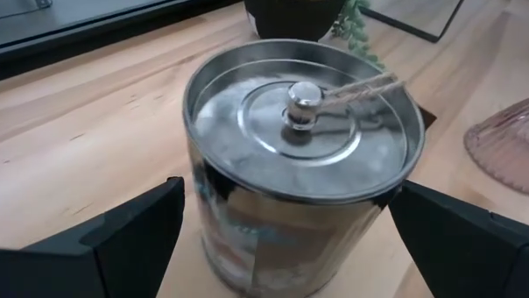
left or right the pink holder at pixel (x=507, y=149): right
